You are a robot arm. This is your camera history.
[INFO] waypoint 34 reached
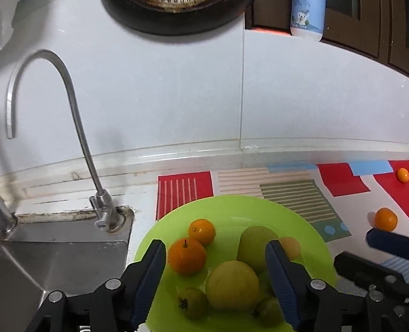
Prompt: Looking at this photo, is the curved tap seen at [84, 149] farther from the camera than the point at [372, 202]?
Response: nope

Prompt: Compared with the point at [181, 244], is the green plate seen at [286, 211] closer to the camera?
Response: nope

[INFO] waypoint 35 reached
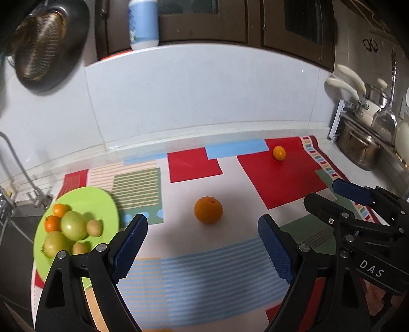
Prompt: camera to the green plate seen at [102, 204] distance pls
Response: 0.234 meters

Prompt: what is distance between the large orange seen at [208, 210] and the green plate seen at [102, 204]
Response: 0.186 meters

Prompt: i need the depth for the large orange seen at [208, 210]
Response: 0.212 meters

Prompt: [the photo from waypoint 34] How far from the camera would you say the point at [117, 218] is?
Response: 0.295 meters

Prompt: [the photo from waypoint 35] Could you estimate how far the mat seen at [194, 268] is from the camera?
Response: 0.177 meters

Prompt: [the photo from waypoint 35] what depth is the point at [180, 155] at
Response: 0.341 meters

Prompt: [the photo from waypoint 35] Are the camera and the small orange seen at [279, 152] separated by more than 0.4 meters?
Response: nope

